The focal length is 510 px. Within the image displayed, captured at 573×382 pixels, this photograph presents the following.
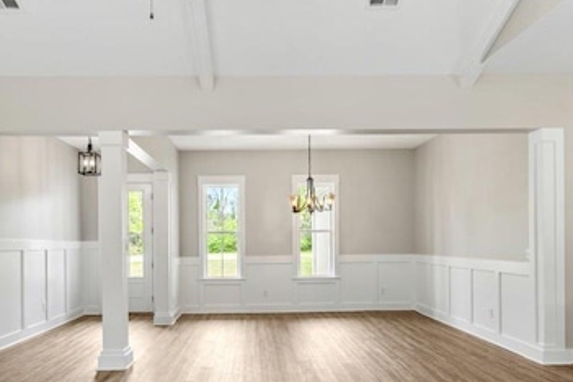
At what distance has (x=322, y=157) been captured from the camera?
9.81 meters

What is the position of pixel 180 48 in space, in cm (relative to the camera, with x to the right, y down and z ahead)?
(-102, -134, 499)

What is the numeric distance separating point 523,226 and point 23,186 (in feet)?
20.8

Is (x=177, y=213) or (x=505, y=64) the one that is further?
(x=177, y=213)

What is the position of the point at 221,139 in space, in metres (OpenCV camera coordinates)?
(-1.11, -0.84, 8.68)

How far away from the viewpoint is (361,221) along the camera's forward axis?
9.80m

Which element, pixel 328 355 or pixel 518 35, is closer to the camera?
pixel 518 35

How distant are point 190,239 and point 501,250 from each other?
538 cm

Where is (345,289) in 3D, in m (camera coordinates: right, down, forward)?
(1.10, 1.88, 9.56)

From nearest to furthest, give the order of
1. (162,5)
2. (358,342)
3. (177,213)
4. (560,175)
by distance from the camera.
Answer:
1. (162,5)
2. (560,175)
3. (358,342)
4. (177,213)

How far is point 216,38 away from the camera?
16.2 feet

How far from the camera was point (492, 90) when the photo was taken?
549cm

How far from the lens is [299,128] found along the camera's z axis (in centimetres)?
538

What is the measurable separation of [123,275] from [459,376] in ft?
11.3

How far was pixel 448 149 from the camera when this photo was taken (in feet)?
27.0

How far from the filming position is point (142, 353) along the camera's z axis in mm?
5744

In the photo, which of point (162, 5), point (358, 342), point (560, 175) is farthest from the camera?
point (358, 342)

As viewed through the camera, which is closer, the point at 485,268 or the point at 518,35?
the point at 518,35

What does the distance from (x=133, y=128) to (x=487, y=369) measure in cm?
432

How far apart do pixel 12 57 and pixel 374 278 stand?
699 centimetres

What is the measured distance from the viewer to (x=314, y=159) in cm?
978

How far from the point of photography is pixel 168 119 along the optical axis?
5.29 meters

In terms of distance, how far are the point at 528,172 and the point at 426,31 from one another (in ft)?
6.69
